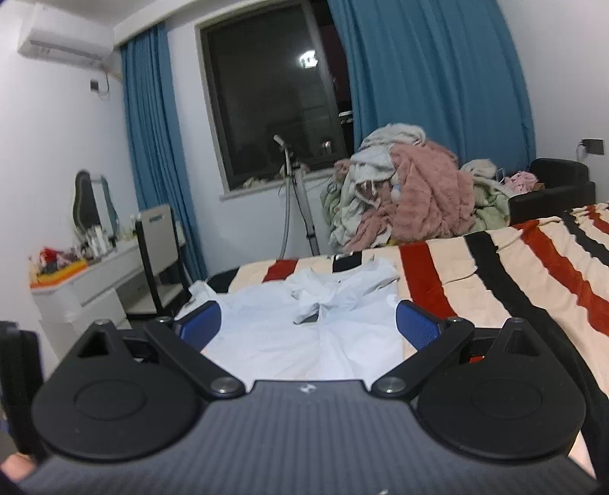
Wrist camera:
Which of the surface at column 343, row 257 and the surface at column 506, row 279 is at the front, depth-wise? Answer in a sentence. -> Comparing how far the surface at column 343, row 257 and the surface at column 506, row 279 are from the camera, the nearer is the surface at column 506, row 279.
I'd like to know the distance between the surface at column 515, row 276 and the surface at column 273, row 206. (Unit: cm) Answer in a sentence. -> Measured point to point, the surface at column 515, row 276 and the surface at column 273, row 206 are 164 centimeters apart.
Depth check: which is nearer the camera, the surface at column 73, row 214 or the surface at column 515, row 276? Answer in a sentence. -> Comparing how far the surface at column 73, row 214 and the surface at column 515, row 276 are from the camera, the nearer is the surface at column 515, row 276.
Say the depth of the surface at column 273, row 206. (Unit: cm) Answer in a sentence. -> The distance from the camera to the surface at column 273, row 206 is 198 centimeters.
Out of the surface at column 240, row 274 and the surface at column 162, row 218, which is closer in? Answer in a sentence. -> Between the surface at column 240, row 274 and the surface at column 162, row 218, the one closer to the camera is the surface at column 240, row 274.
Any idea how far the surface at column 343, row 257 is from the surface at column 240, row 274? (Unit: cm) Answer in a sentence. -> The actual distance between the surface at column 343, row 257 and the surface at column 240, row 274 is close to 33 centimeters.
